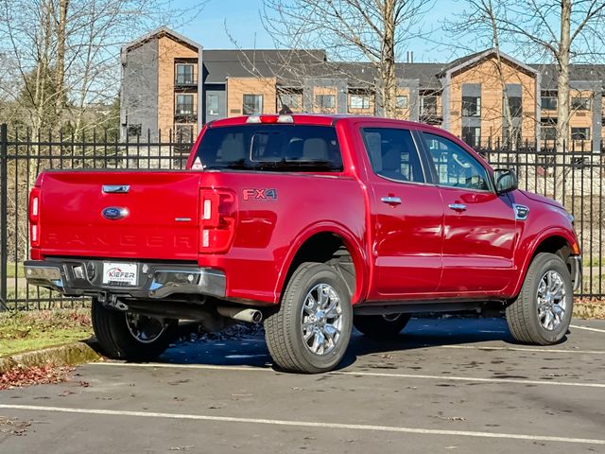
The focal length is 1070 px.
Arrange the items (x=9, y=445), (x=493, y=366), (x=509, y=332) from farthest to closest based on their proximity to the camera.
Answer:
(x=509, y=332), (x=493, y=366), (x=9, y=445)

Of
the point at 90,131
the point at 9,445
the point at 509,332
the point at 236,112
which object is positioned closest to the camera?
the point at 9,445

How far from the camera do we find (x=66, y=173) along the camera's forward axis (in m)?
8.30

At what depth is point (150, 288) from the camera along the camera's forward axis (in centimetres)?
786

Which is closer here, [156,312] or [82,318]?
[156,312]

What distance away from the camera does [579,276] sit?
37.6 feet

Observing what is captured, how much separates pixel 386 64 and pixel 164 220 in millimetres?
9885

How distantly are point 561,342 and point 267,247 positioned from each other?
4373 mm

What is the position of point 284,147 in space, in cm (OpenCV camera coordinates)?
(-16, -69, 934)

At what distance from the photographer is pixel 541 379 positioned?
27.7 feet

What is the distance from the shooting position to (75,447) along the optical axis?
19.1 feet

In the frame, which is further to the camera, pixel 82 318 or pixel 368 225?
pixel 82 318

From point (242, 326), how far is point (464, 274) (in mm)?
3355

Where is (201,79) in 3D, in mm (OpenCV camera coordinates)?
(-7225, -10548, 77125)

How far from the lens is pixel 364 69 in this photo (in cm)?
1853

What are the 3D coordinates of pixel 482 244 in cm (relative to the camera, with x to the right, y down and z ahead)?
(170, 16, 1012)

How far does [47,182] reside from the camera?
842 centimetres

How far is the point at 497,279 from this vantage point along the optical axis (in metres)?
10.3

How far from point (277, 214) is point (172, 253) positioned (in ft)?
2.75

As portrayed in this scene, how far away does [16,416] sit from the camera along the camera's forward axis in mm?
6738

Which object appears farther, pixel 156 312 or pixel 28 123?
pixel 28 123

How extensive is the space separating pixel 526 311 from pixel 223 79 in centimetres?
6971

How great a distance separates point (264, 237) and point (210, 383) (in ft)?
3.90
